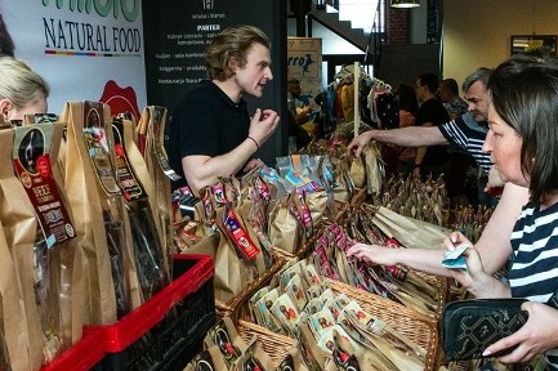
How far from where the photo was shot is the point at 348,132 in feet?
17.5

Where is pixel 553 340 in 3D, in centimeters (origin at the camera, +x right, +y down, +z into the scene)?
(63, 36, 166)

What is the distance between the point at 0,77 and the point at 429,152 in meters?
4.68

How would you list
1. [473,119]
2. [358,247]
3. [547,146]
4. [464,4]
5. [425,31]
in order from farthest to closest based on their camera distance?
[425,31]
[464,4]
[473,119]
[358,247]
[547,146]

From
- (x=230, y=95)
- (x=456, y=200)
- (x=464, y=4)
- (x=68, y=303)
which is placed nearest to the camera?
(x=68, y=303)

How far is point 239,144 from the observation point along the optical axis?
3.58 m

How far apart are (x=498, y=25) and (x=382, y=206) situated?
965 centimetres

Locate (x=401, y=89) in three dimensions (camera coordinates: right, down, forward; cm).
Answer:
(139, -109, 840)

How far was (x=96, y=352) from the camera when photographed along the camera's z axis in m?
1.15

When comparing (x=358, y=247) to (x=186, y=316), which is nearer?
(x=186, y=316)

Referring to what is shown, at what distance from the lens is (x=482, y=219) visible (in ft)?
13.6

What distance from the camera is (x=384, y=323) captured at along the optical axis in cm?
219

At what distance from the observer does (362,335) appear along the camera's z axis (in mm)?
2029

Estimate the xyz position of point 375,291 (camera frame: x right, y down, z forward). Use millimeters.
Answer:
(337, 371, 2583)

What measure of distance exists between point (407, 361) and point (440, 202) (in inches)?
88.9

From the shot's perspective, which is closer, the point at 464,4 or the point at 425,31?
the point at 464,4

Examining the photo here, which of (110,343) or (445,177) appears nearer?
(110,343)

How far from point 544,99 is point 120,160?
106 cm

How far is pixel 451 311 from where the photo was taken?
1671 millimetres

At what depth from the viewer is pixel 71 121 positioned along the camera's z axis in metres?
1.20

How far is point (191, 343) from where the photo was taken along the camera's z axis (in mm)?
1533

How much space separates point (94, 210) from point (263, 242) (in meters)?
1.21

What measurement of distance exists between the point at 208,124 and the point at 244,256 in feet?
4.49
